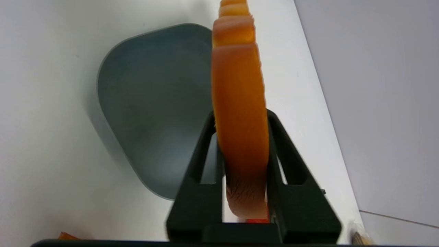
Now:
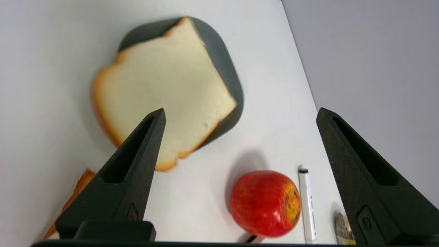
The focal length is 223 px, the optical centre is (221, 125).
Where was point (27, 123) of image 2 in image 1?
out of view
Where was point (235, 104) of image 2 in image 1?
hidden
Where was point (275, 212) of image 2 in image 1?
out of view
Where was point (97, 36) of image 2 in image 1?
[75, 48]
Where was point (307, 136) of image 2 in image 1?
[322, 150]
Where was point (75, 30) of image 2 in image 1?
[45, 42]
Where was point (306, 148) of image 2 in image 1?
[322, 163]
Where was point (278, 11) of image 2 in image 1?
[290, 11]
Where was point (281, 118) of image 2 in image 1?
[295, 133]
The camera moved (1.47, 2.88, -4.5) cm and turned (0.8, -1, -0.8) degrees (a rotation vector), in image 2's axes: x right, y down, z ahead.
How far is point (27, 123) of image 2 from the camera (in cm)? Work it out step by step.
In image 1: out of view, so can't triangulate
Depth: about 17.0 cm
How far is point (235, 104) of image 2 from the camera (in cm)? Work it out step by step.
In image 1: hidden, so can't triangulate
Depth: about 26.6 cm
